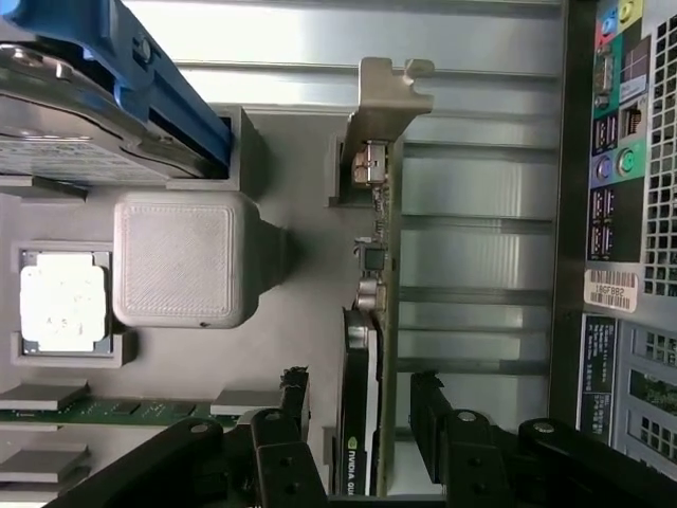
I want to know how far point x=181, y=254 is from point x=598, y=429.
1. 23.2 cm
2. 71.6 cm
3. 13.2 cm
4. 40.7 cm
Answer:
1
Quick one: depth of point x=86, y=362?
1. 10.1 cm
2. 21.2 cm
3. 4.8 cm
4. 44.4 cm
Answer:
2
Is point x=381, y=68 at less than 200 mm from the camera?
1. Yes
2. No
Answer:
1
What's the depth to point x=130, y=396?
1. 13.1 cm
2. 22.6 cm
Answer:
2
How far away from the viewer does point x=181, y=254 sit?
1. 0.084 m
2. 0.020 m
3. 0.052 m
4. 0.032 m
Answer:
1
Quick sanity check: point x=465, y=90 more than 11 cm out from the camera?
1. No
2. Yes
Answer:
2
